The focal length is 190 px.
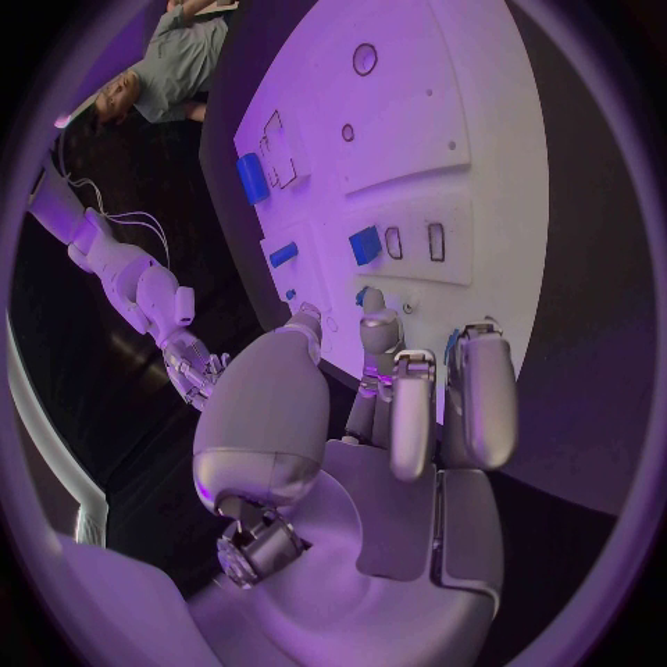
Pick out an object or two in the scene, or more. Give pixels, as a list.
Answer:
- board (488, 167)

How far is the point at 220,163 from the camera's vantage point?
0.313 metres

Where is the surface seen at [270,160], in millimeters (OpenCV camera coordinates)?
(-85, -176, 191)

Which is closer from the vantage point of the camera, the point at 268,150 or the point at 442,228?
the point at 442,228

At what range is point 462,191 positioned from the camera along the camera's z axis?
97mm

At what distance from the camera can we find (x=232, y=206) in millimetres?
370

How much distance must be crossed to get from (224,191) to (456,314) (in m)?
0.517

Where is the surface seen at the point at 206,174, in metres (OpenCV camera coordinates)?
(-0.386, -0.376, 0.396)

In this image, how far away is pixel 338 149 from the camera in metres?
0.136

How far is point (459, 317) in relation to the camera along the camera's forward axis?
0.146m

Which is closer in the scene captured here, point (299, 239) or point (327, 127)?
point (327, 127)

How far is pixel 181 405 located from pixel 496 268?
1.524 meters

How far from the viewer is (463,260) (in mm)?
115

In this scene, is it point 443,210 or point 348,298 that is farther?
point 348,298

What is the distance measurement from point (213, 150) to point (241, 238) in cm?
19.7

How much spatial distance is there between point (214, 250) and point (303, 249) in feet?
2.352

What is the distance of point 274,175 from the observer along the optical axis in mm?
200

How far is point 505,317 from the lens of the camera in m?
0.112
